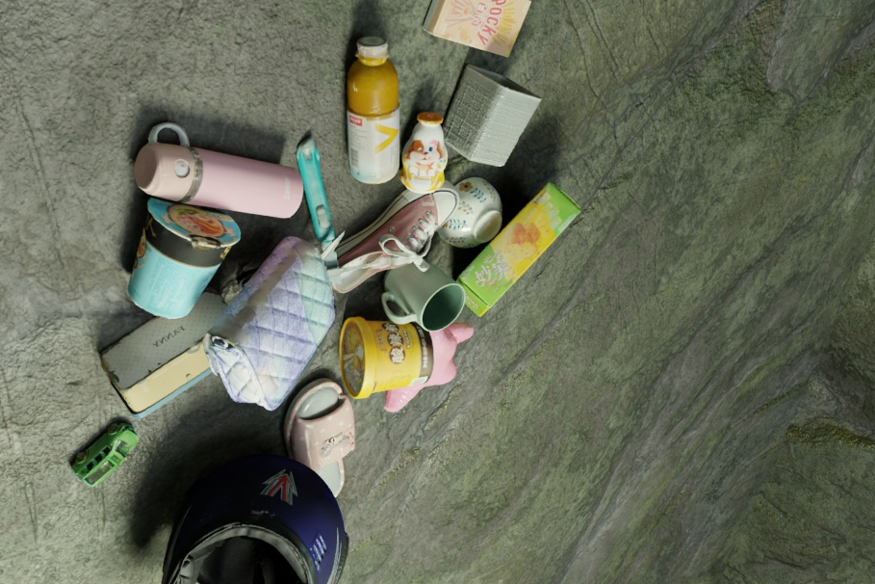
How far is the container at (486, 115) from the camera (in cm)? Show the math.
Endpoints: (507, 78), (462, 156)
True size ≈ 12.8 cm
Size in pixels = √((507 − 462)² + (156 − 78)²) = 90 px
Focal length ≈ 880 px
Depth = focal length × true size ÷ size in pixels = 880 × 12.8 ÷ 90 = 125.2 cm
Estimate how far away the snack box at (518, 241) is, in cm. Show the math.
Endpoints: (567, 196), (465, 304)
True size ≈ 23.4 cm
Size in pixels = √((567 − 465)² + (304 − 196)²) = 149 px
Depth = focal length × true size ÷ size in pixels = 880 × 23.4 ÷ 149 = 138.2 cm
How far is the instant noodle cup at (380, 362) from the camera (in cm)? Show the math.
Endpoints: (338, 358), (433, 358)
True size ≈ 14.1 cm
Size in pixels = 433 − 338 = 95 px
Depth = focal length × true size ÷ size in pixels = 880 × 14.1 ÷ 95 = 130.6 cm
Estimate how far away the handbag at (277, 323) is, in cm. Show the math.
Endpoints: (324, 263), (227, 391)
True size ≈ 19.8 cm
Size in pixels = √((324 − 227)² + (391 − 263)²) = 161 px
Depth = focal length × true size ÷ size in pixels = 880 × 19.8 ÷ 161 = 108.2 cm
